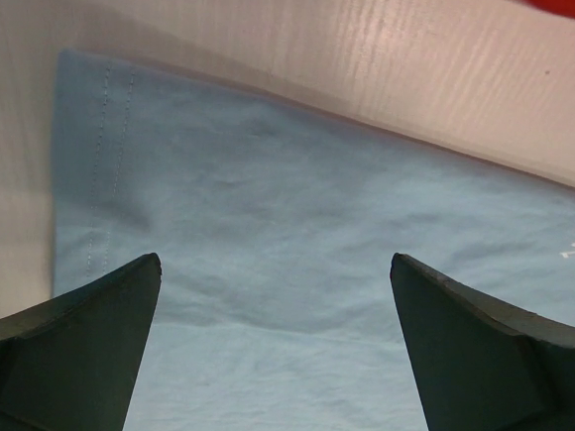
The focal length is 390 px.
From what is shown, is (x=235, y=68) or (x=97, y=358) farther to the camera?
(x=235, y=68)

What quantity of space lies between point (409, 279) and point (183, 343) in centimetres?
14.7

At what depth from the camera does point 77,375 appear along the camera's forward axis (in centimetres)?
8.7

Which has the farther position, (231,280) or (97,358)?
(231,280)

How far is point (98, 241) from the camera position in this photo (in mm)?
168

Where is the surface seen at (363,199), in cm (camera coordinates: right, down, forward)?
(3.4, -0.7, 17.6)

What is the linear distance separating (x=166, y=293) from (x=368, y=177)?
11.4 cm

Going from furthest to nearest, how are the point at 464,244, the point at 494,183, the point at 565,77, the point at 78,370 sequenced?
1. the point at 464,244
2. the point at 494,183
3. the point at 565,77
4. the point at 78,370

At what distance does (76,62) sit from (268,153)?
72 millimetres

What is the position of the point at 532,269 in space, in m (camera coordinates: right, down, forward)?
(0.142, 0.031, 0.227)

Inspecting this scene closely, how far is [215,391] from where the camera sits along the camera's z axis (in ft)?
0.861

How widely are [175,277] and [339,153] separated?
0.099 metres

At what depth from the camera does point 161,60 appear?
126 millimetres

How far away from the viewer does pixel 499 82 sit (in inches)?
5.90

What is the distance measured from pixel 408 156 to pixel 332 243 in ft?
0.180

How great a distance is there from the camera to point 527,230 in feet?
0.675

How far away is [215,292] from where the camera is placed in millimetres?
200

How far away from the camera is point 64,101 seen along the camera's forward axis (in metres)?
0.129

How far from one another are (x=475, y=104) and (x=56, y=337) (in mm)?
159

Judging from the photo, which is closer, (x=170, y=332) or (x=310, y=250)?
(x=310, y=250)

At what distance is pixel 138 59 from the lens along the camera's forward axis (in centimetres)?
12.5

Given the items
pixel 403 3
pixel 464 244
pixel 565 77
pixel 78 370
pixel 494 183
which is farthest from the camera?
pixel 464 244

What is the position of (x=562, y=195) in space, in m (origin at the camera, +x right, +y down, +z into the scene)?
(0.135, -0.010, 0.194)
